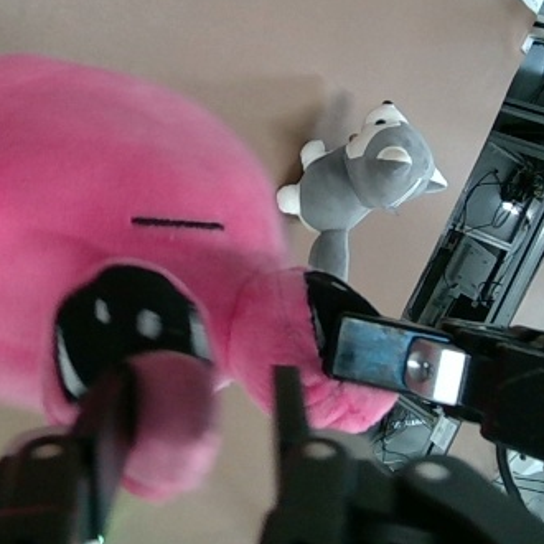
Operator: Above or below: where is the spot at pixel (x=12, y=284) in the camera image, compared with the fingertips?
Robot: above
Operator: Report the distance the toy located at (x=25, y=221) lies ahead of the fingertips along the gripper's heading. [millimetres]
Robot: 72
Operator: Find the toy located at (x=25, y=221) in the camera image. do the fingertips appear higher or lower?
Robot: lower
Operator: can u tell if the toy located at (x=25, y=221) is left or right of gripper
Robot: left
